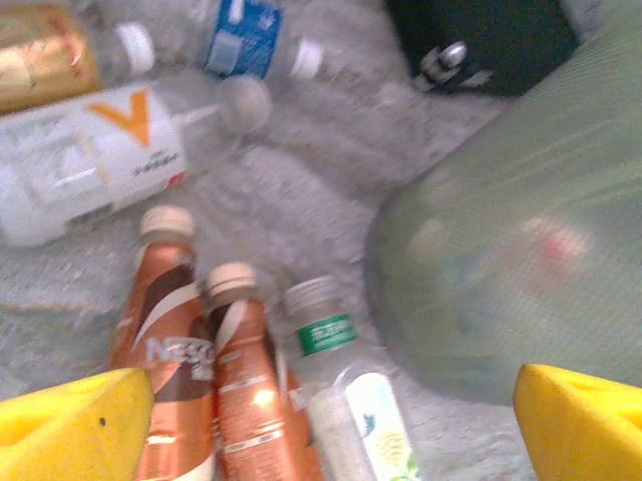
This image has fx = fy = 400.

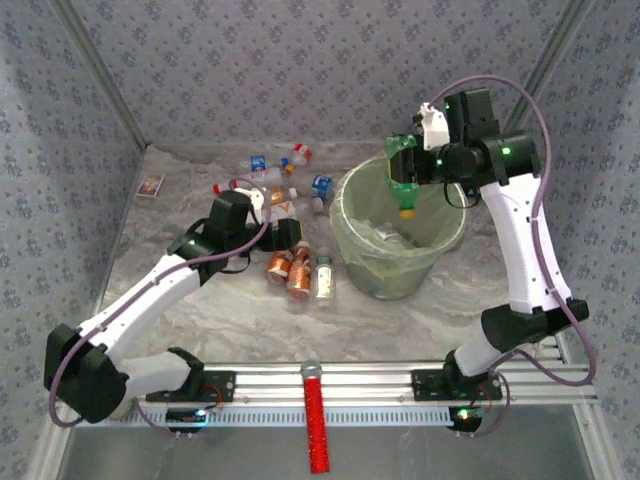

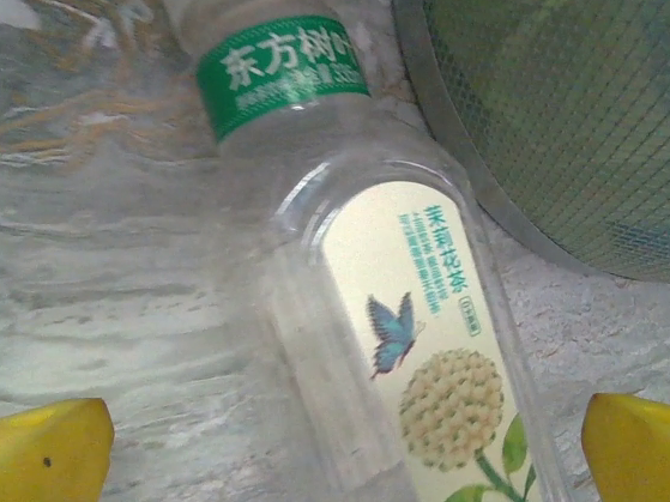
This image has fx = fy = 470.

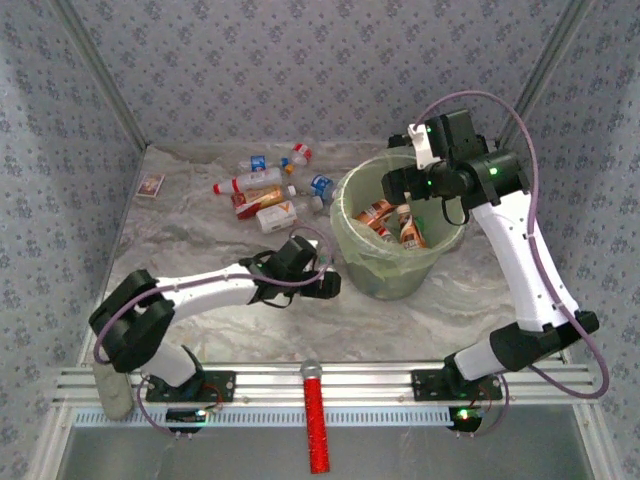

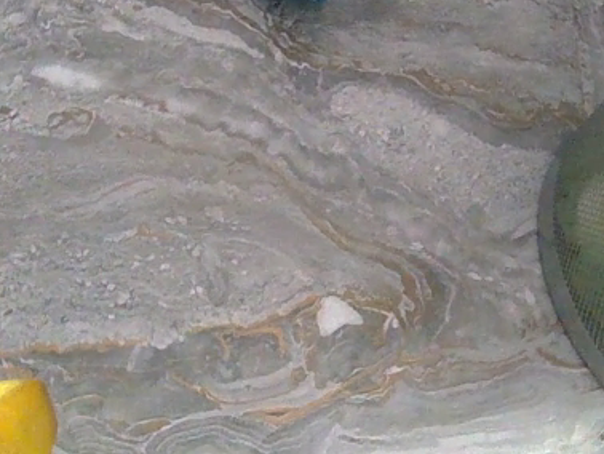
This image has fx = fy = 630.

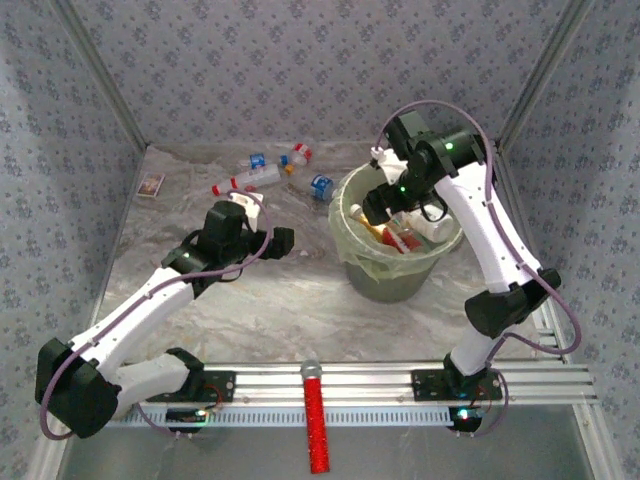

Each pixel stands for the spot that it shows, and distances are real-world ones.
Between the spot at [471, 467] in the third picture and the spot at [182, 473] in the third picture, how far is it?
I'd say 8.2 cm.
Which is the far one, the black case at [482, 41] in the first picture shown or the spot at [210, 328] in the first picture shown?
The black case at [482, 41] in the first picture shown, I'd say.
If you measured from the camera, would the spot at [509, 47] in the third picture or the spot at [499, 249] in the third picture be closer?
The spot at [509, 47] in the third picture, it seems.
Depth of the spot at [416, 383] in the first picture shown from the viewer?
Looks like 33.3 cm.
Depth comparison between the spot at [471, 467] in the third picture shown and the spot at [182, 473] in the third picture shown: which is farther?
The spot at [182, 473] in the third picture shown is farther.
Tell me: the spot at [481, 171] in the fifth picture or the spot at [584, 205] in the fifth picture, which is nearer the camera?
It's the spot at [584, 205] in the fifth picture.
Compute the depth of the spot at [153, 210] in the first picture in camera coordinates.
The camera is 24.9 cm from the spot at [153, 210] in the first picture.
